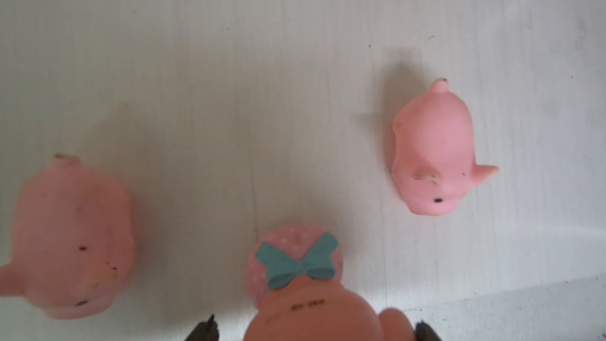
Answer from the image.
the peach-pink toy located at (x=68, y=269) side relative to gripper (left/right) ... left
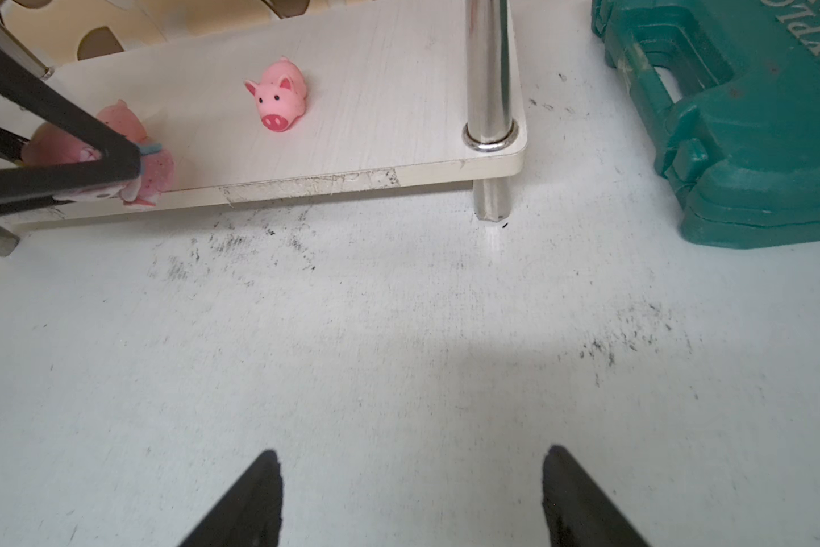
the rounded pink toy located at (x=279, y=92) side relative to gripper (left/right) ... left
